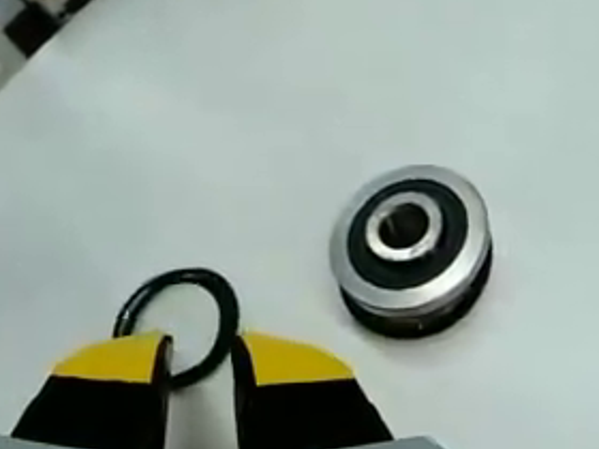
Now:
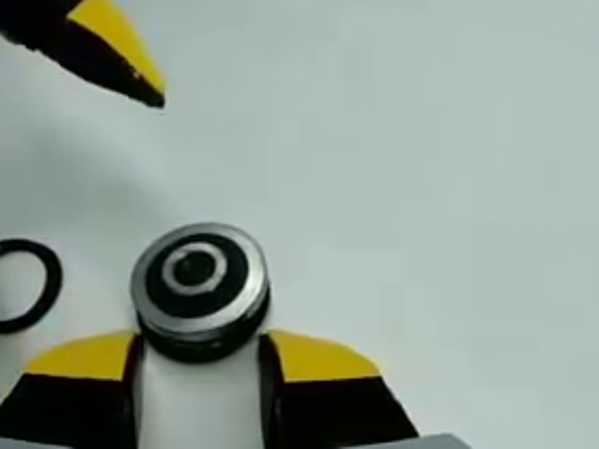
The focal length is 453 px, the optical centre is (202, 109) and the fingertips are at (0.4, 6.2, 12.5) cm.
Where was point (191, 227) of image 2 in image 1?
[384, 179]
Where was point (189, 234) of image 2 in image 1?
[386, 186]
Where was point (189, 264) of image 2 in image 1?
[394, 223]
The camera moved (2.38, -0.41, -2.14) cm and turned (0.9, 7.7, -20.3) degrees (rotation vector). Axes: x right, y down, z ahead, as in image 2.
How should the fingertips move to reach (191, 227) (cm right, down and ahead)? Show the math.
Match in image 1: (384, 179)
Lens distortion: too large to triangulate
Depth by eye ≈ 14.6 cm
Right of the camera = (x - centre x) * depth / focal length = (191 - 202) * 14.6 / 453 = -0.4 cm
Down from the camera = (y - centre y) * depth / focal length = (227 - 109) * 14.6 / 453 = 3.8 cm
Offset = (right, down, depth) - fingertips = (-0.4, 3.8, 14.6) - (0.4, 6.2, 12.5) = (-0.8, -2.4, 2.1) cm
Between the fingers? no
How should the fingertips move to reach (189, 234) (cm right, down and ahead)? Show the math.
Match in image 1: (386, 186)
Lens distortion: too large to triangulate
Depth by eye ≈ 14.3 cm
Right of the camera = (x - centre x) * depth / focal length = (189 - 202) * 14.3 / 453 = -0.4 cm
Down from the camera = (y - centre y) * depth / focal length = (234 - 109) * 14.3 / 453 = 3.9 cm
Offset = (right, down, depth) - fingertips = (-0.4, 3.9, 14.3) - (0.4, 6.2, 12.5) = (-0.8, -2.3, 1.8) cm
Between the fingers? no
